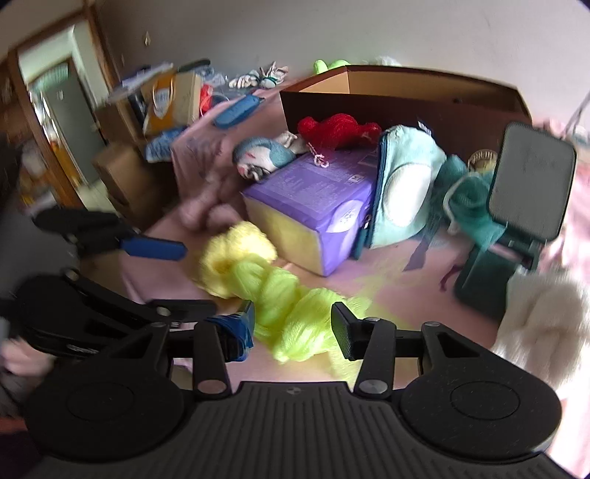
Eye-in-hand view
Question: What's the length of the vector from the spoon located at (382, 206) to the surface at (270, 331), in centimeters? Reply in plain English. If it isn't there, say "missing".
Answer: missing

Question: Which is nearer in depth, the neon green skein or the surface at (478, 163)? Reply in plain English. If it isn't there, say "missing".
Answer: Looking at the neon green skein and the surface at (478, 163), the camera sits closer to the neon green skein.

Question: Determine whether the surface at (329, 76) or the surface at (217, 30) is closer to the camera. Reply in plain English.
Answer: In this photo, of the surface at (329, 76) and the surface at (217, 30), the one closer to the camera is the surface at (329, 76).

